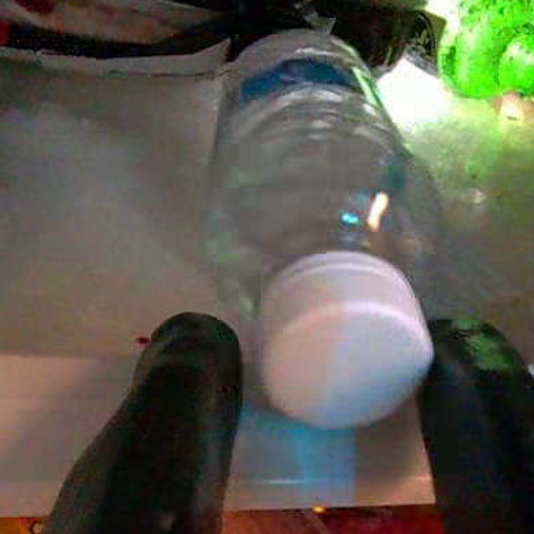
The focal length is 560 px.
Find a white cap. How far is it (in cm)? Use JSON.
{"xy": [342, 326], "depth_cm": 8.5}
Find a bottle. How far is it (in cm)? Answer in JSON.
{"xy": [497, 51], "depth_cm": 32.2}
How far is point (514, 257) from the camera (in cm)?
21.9
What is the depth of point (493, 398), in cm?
7.3
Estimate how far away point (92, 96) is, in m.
0.24
